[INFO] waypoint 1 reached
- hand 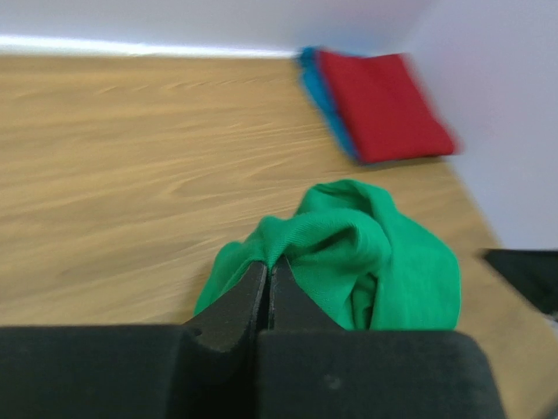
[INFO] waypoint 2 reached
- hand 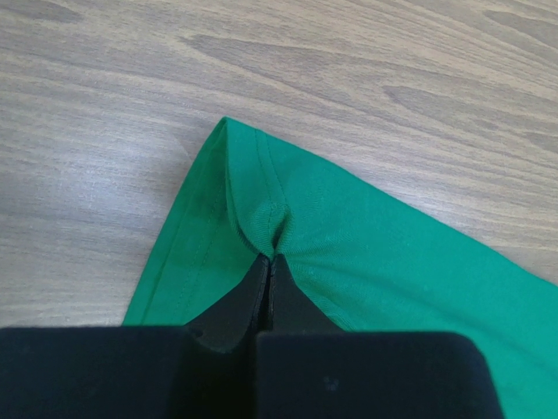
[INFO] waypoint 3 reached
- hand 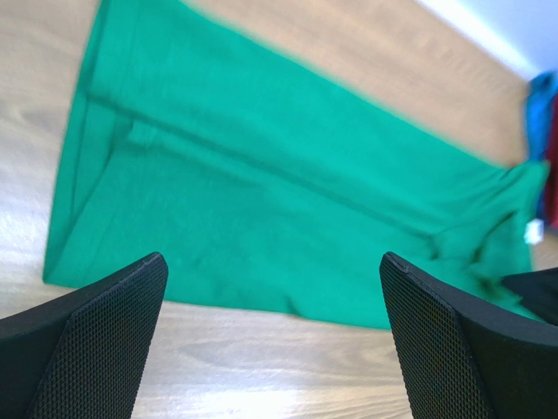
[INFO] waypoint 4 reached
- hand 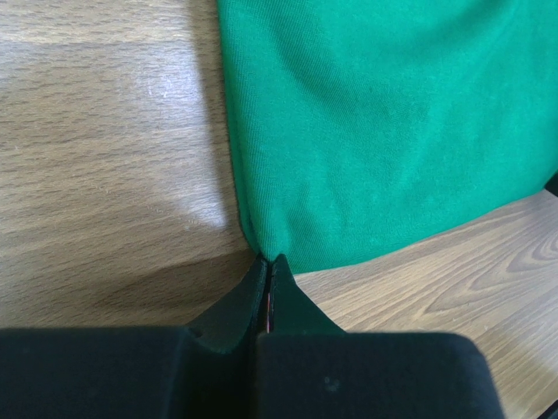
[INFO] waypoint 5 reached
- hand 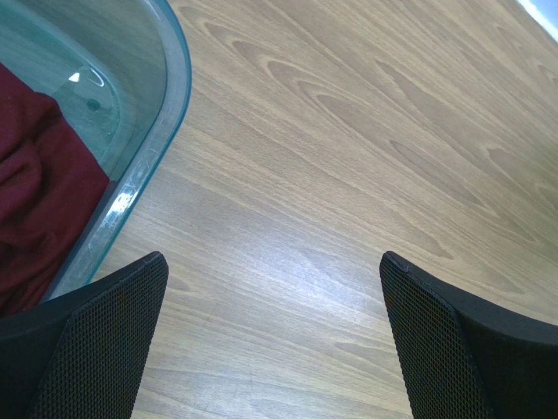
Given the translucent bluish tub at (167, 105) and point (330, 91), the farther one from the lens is point (330, 91).
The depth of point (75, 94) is 284 mm.
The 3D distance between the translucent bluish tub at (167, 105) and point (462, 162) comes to 359 mm.
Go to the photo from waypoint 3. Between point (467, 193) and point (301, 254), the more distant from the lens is point (467, 193).
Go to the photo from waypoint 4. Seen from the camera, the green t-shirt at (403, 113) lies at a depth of 163 mm.
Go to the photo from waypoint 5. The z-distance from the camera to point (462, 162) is 446 mm.
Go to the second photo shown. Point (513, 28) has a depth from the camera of 256 mm.
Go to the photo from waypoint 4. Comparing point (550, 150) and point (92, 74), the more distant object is point (550, 150).
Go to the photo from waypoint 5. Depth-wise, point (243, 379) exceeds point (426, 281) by 208 mm.
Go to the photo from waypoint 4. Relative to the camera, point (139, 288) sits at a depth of 130 mm.
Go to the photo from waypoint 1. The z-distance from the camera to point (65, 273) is 392 mm.
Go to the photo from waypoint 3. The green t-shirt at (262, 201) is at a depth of 332 mm.
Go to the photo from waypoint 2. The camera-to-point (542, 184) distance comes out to 269 mm.
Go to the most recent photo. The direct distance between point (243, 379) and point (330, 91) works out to 280 mm.
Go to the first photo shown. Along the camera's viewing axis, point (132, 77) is 548 mm out.
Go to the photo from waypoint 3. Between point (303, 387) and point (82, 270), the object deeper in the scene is point (303, 387).
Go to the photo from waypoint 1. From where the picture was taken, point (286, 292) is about 100 mm away.
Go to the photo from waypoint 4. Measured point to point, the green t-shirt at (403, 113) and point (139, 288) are 127 mm apart.
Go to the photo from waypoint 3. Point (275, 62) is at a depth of 360 mm.
